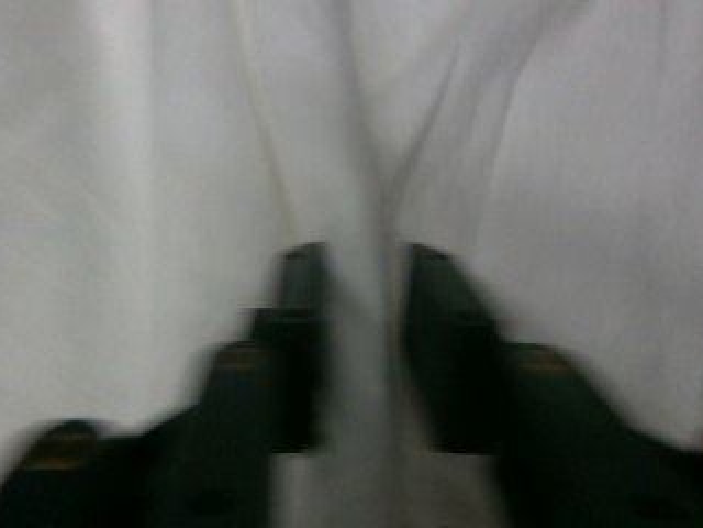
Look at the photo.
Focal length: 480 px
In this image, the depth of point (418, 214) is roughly 0.120 metres.
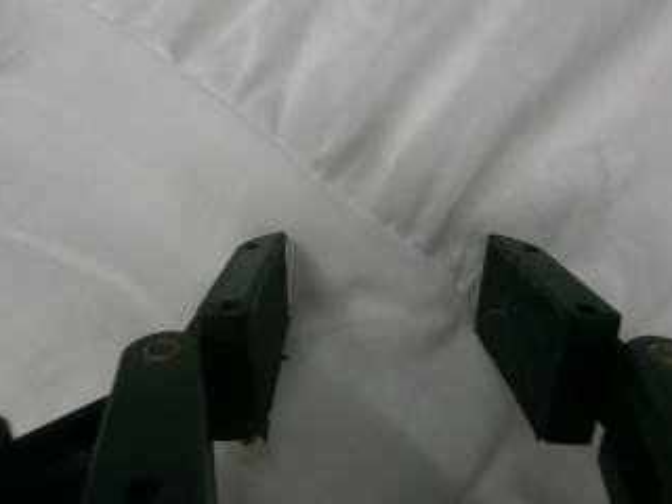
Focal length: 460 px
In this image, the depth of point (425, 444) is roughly 0.096 metres.
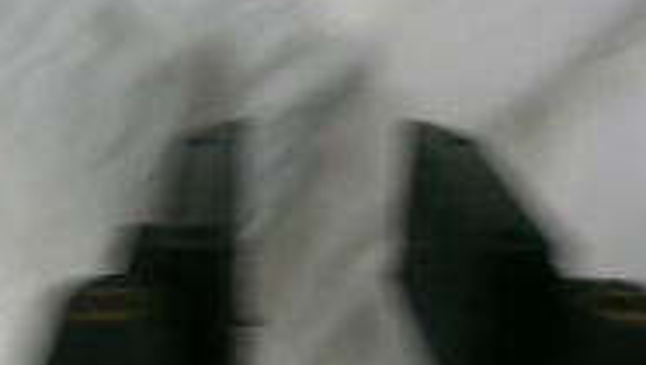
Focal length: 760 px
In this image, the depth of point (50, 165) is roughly 0.204 metres.
